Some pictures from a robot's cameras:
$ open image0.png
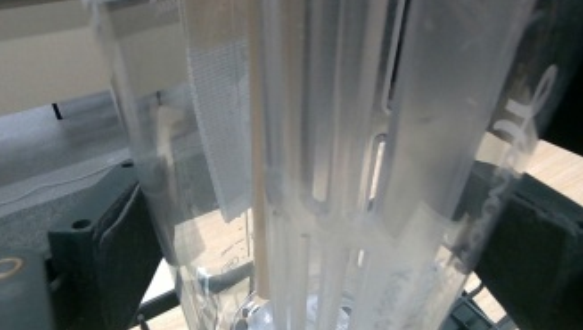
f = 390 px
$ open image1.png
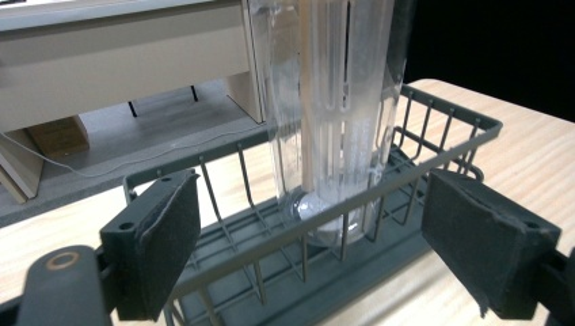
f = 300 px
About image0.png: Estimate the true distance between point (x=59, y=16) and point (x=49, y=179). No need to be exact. Around 25 in
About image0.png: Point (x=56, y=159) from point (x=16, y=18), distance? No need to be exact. Around 26 in
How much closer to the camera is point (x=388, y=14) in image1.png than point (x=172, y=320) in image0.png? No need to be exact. 6 in
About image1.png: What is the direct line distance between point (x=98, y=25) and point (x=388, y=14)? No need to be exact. Around 56 in
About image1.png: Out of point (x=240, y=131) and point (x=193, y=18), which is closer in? Point (x=193, y=18)
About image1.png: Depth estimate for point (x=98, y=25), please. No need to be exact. Around 46 in
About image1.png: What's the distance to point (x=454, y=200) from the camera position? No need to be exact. Around 3 in
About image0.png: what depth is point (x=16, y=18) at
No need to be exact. Around 44 in
